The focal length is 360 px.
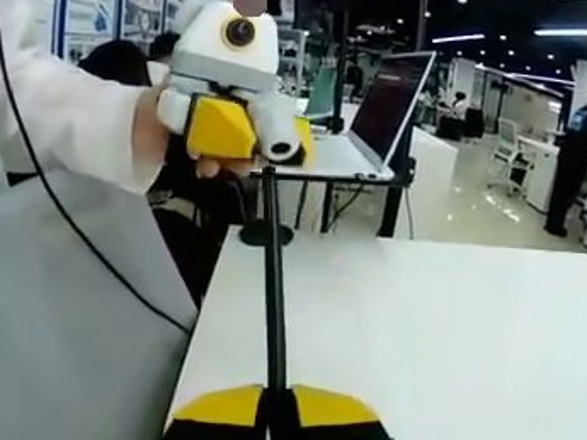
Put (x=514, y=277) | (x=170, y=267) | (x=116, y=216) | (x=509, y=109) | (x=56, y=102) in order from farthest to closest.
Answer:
(x=509, y=109)
(x=514, y=277)
(x=170, y=267)
(x=116, y=216)
(x=56, y=102)

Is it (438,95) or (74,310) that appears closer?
(74,310)

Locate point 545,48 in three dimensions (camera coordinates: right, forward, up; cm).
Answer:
(406.8, 423.2, 277.7)

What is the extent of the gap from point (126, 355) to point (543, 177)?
4.428 metres

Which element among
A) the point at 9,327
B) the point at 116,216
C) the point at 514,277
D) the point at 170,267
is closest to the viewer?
the point at 9,327

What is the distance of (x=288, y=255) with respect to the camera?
64.0 cm

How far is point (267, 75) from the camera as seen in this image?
0.257 meters

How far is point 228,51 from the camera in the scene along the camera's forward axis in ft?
0.775

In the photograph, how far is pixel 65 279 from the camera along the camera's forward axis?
275mm

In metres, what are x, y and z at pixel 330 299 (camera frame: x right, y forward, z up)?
(0.056, 0.528, -0.120)

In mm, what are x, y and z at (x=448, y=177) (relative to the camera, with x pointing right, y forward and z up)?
(959, 2072, 266)

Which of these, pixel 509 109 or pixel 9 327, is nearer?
pixel 9 327

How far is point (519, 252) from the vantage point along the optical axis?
0.746 m

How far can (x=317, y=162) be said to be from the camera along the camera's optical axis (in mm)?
700

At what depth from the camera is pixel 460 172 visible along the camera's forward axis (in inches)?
187.47

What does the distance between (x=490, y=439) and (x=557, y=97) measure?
6.228 meters

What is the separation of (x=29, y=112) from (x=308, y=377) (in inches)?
16.05

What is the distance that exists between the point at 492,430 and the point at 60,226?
498 millimetres

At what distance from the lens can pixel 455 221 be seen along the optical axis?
298.7 centimetres

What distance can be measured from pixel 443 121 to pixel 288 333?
5528mm

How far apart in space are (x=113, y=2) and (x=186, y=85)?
2.746m

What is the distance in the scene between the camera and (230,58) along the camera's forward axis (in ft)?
0.783
